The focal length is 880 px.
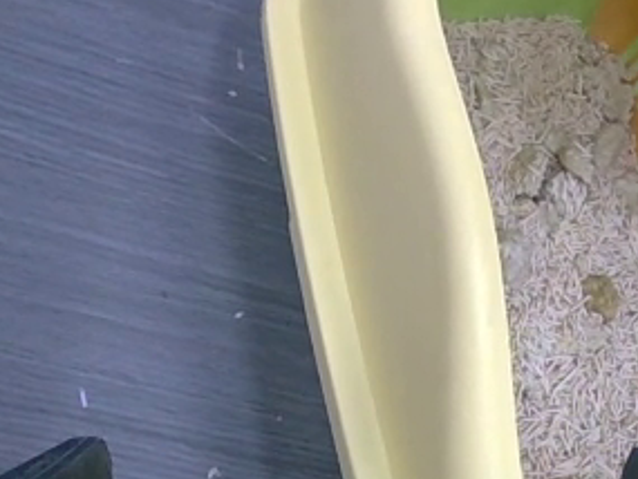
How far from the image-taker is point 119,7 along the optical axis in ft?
1.312

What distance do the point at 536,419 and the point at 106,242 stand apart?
0.190m

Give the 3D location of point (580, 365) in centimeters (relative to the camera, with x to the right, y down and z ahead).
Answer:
(11.4, 5.5, 37.1)

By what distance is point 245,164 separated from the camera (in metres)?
0.386

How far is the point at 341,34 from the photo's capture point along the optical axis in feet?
0.938

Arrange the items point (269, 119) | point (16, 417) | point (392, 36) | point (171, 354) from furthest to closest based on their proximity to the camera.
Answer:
point (269, 119) > point (171, 354) > point (16, 417) > point (392, 36)

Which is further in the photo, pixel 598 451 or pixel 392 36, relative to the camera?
pixel 598 451

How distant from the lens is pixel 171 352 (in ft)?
1.136

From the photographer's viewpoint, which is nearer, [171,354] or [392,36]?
[392,36]

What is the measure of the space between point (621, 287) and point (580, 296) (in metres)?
0.025

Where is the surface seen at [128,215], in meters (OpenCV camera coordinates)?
(-0.076, -0.008, 0.364)

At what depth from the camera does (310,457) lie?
343 millimetres

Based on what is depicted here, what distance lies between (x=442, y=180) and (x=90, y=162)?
0.180 m

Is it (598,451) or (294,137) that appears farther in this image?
(598,451)

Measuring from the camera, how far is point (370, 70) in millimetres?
270

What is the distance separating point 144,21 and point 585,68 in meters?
0.207

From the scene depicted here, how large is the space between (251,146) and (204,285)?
0.068 metres

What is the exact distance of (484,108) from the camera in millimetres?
403

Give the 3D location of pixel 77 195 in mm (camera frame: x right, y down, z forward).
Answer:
(-96, -16, 362)

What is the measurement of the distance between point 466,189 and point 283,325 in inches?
5.67

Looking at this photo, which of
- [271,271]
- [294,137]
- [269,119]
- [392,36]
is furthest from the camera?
[269,119]

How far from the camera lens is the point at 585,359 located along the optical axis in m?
0.373

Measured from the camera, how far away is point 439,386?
0.789ft
